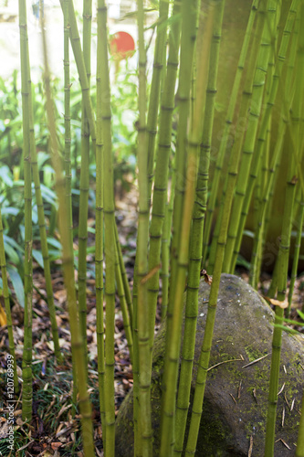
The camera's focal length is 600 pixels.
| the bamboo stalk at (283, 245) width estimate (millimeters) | 18 |
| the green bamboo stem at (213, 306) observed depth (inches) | 51 |
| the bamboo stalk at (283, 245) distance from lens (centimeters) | 132 |
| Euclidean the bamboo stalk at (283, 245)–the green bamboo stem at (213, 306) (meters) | 0.21 |
